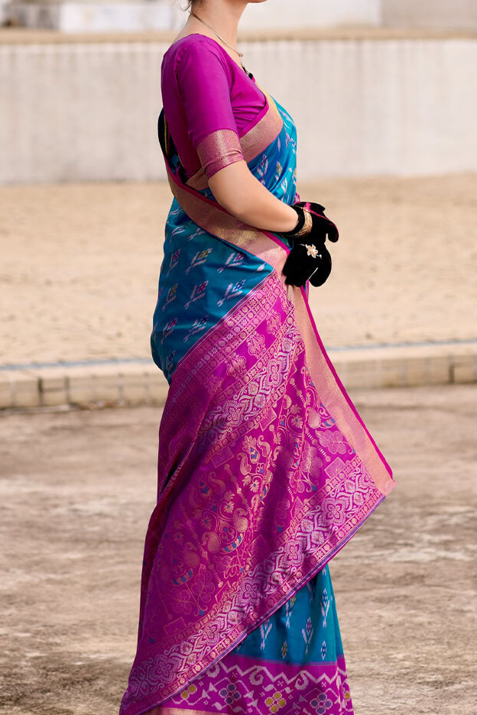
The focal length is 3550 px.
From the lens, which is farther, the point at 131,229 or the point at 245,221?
the point at 131,229

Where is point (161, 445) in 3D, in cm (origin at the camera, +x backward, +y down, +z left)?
(-699, 17, 15)

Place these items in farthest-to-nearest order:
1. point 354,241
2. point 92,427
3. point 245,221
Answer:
point 354,241
point 92,427
point 245,221

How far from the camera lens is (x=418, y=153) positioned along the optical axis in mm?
31792

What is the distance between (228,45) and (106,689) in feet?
6.36

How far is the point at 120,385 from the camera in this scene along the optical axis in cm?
1520

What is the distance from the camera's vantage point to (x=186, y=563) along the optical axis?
680 centimetres

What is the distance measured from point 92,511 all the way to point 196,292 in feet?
15.7

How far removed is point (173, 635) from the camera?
679 centimetres

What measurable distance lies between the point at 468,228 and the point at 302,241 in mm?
18514

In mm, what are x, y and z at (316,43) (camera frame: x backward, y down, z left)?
(-30311, -2689, -670)

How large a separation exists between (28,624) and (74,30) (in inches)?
943

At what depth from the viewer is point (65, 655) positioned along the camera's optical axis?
28.5 ft

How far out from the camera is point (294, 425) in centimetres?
691

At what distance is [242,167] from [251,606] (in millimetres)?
845

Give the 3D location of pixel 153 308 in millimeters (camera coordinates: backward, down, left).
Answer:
(-18533, -258, 445)

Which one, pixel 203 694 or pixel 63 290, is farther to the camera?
pixel 63 290

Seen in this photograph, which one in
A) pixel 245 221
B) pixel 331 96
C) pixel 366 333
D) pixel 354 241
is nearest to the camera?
pixel 245 221

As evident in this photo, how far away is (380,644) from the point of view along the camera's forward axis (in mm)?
8846

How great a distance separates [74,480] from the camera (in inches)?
490

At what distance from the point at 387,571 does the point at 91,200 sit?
696 inches

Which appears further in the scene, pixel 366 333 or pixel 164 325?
pixel 366 333

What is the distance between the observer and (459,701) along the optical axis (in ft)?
26.2
